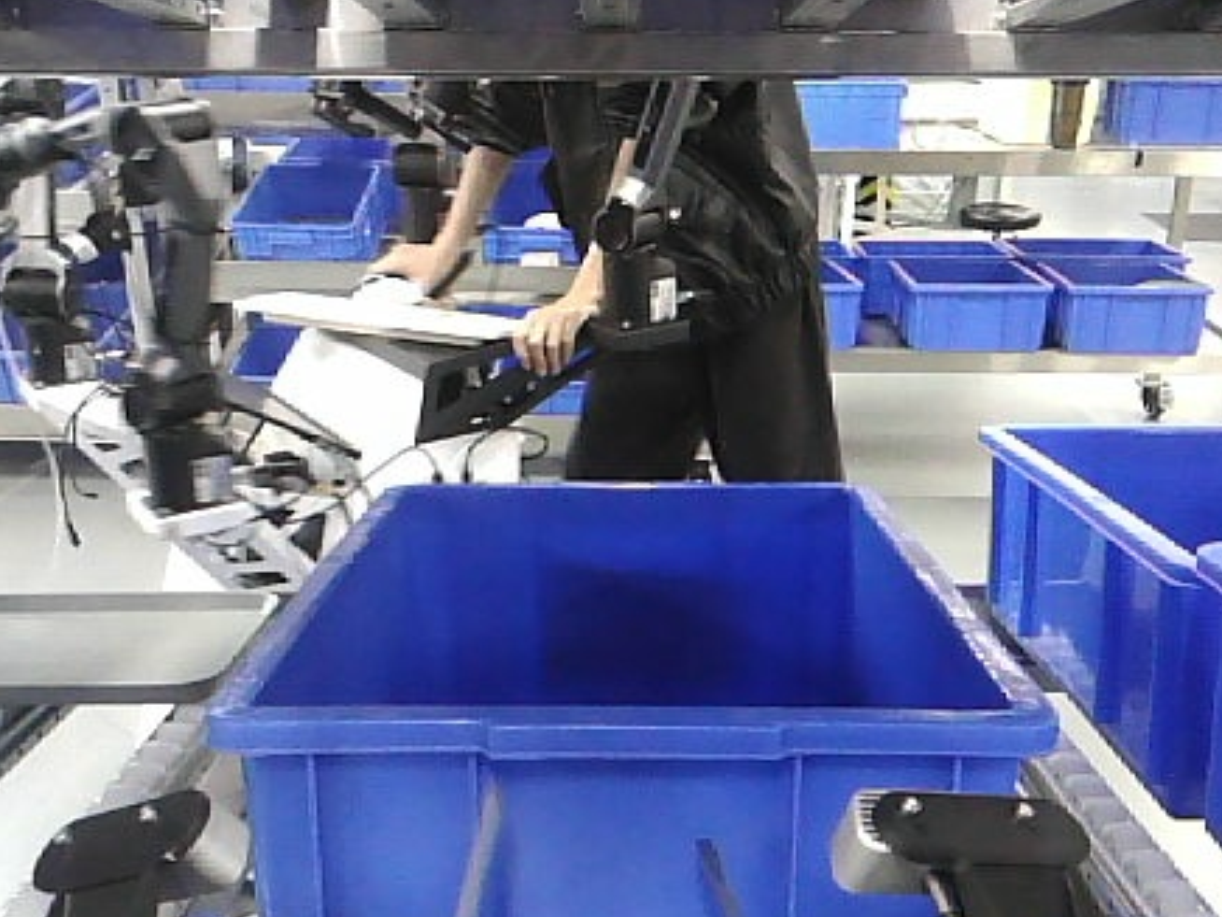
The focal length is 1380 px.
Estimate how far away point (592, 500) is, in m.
1.008
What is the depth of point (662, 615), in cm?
102.8
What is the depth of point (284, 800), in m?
0.583
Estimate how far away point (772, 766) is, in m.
0.583
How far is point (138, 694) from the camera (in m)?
1.057
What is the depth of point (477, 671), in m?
1.035
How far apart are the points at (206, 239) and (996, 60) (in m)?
0.813
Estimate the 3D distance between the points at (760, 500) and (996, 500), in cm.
32.4
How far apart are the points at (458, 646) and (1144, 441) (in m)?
0.655
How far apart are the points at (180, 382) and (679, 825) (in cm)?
109.1
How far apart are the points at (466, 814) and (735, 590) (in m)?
0.473
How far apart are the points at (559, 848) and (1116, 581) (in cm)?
51.3
